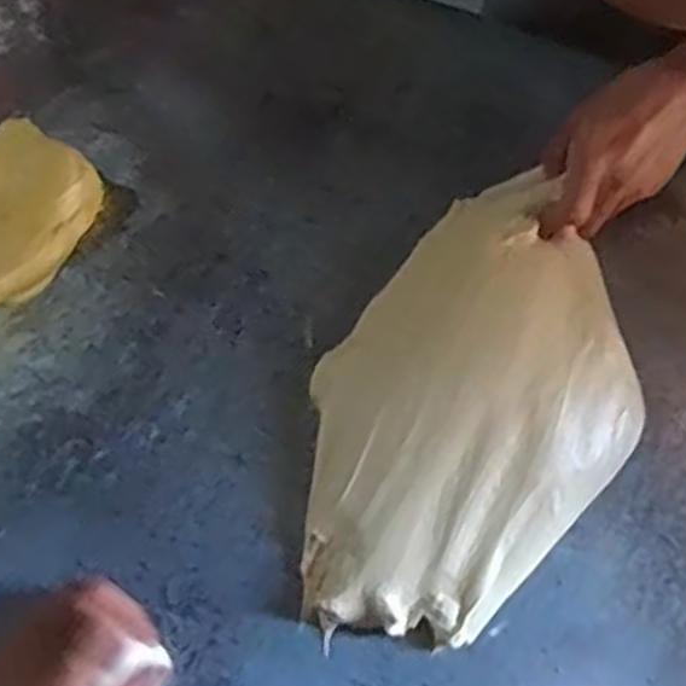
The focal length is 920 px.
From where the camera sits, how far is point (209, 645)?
21.84 inches

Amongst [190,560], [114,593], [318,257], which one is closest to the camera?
[114,593]

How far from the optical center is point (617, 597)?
1.806 feet

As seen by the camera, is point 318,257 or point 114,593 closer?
point 114,593

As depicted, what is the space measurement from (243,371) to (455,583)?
190 millimetres

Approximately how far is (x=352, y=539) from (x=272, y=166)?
0.273 metres

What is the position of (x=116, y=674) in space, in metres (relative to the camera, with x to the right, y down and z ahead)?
(-0.119, 0.176, 0.515)

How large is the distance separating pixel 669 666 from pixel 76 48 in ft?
1.955

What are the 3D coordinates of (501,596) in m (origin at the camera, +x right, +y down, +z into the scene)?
(0.095, 0.148, 0.548)

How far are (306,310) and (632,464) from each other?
234 mm

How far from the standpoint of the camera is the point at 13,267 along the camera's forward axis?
62.6 cm

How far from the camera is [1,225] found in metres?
0.631

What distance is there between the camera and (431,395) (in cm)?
55.8

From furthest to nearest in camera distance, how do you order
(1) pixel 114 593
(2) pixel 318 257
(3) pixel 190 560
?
(2) pixel 318 257
(3) pixel 190 560
(1) pixel 114 593

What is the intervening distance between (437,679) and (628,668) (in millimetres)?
112

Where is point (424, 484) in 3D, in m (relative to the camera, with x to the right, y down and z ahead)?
(0.049, 0.083, 0.547)

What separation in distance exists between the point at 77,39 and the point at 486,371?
0.413 meters

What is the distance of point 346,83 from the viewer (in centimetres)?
68.6

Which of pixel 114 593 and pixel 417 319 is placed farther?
pixel 417 319

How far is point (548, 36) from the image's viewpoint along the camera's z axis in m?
0.671

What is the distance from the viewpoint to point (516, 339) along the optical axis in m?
0.566

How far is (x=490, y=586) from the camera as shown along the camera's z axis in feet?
1.780
